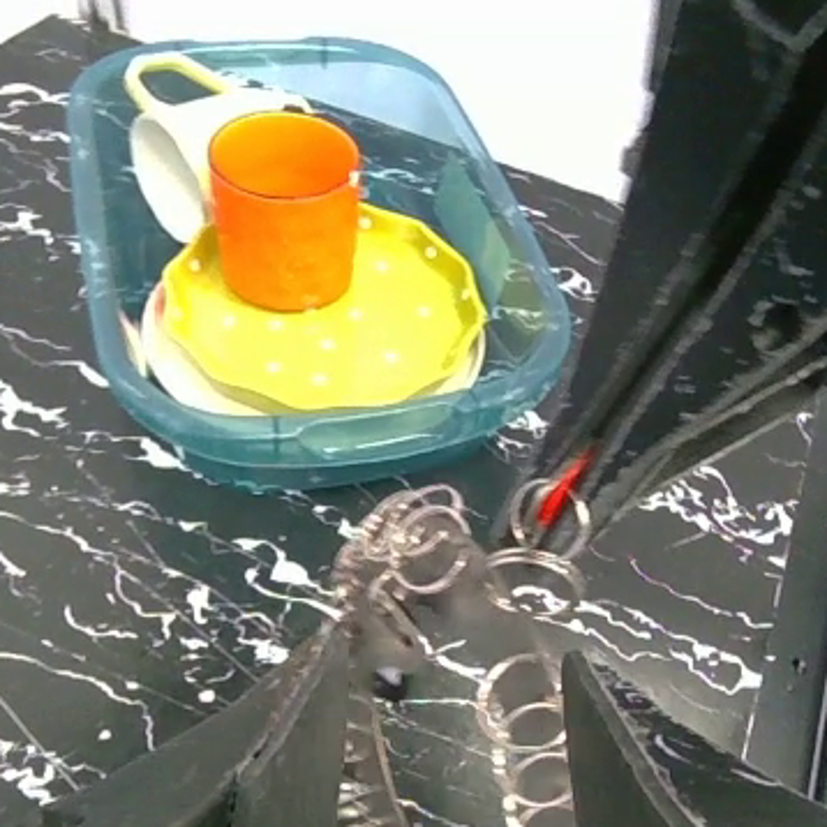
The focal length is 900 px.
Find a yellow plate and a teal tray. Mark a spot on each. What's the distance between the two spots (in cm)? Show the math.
Yellow plate: pixel (400, 333), depth ≈ 56.4 cm
Teal tray: pixel (451, 162), depth ≈ 60.8 cm
Difference across the image ≈ 13.1 cm
Depth difference = 60.8 - 56.4 = 4.4 cm
Total distance = √(difference across the image² + depth difference²) = √(13.1² + 4.4²) = 13.8 cm
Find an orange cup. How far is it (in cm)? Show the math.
Position in the image: (287, 167)
Opposite edges: (284, 112), (284, 310)
Size in pixels = 310 - 112 = 198 px
True size ≈ 11.5 cm
Depth = focal length × true size / size in pixels = 900 × 11.5 / 198 = 52.3 cm
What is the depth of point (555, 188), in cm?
71.2
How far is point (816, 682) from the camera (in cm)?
49.8
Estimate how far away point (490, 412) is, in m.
0.460
